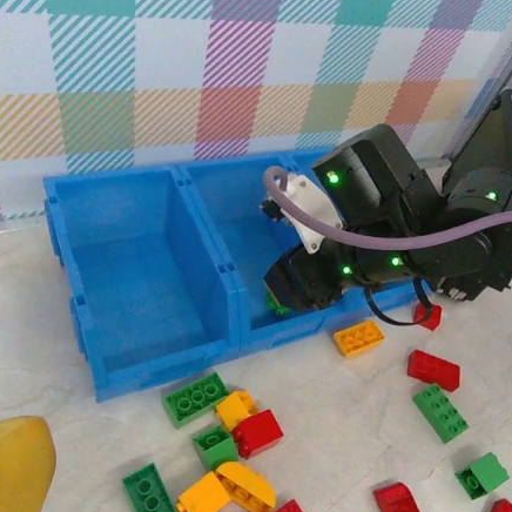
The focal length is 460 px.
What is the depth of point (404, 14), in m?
0.656
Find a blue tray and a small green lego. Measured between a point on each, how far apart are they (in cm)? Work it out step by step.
Blue tray: at (166, 249), depth ≈ 62.1 cm
Small green lego: at (432, 402), depth ≈ 55.8 cm
Gap in the image plane ≈ 38.7 cm
Depth gap = 62.1 - 55.8 = 6.3 cm
Distance = sqrt(gap in the image plane^2 + depth gap^2) = sqrt(38.7^2 + 6.3^2) = 39.2 cm
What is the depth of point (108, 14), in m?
0.484
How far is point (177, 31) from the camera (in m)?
0.530
